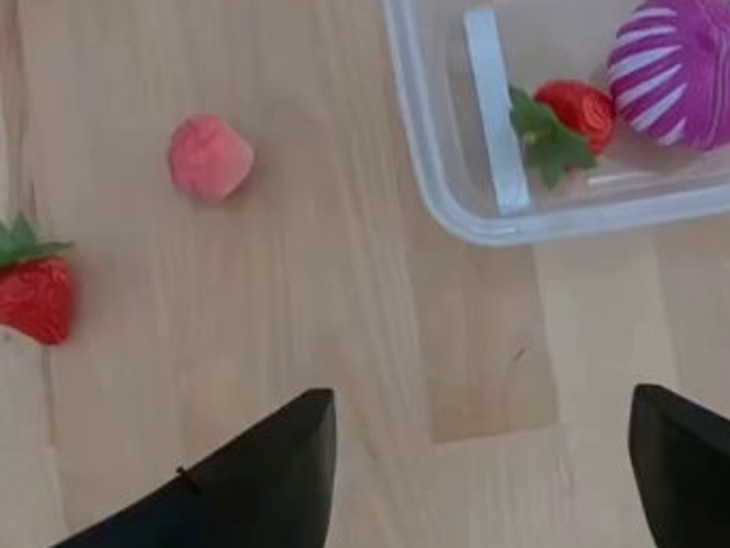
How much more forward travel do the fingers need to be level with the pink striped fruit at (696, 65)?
Roughly 14.4 centimetres.
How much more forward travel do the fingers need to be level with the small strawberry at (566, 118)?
Roughly 14.9 centimetres.
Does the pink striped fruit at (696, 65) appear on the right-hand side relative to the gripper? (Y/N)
Y.
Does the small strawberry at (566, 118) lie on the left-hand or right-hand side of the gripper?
Right.
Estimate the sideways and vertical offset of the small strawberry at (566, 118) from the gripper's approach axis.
Right: 4.2 centimetres / up: 2.9 centimetres.
